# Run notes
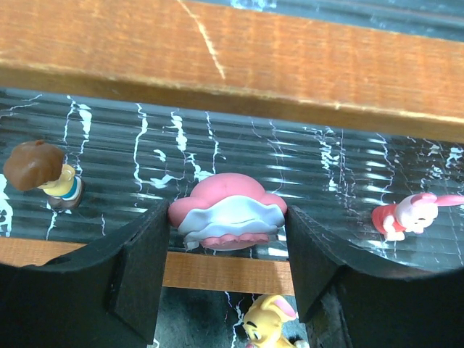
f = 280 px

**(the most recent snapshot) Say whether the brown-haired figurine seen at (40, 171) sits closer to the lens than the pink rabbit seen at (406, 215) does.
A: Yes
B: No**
A

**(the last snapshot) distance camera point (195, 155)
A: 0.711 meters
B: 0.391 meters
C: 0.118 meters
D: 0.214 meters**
D

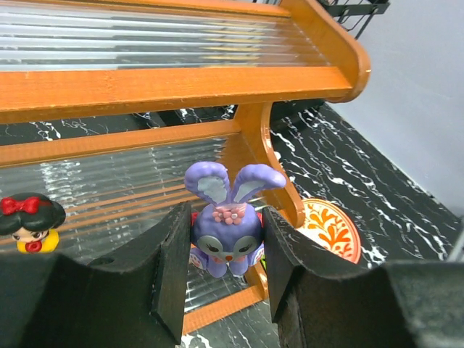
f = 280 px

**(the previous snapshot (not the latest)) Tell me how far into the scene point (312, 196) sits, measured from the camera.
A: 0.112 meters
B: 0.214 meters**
B

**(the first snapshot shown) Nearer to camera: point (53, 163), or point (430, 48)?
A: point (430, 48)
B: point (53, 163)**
A

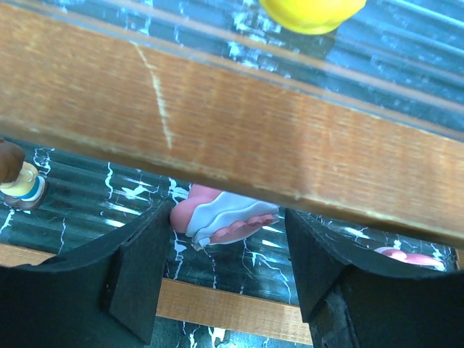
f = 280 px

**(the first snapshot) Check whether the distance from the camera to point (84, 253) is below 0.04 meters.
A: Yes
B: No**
B

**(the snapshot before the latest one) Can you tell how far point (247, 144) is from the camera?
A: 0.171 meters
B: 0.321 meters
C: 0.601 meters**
B

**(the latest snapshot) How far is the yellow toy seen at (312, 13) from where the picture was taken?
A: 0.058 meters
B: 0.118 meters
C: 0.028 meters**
A

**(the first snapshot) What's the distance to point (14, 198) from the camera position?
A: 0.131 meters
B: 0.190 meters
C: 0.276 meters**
B

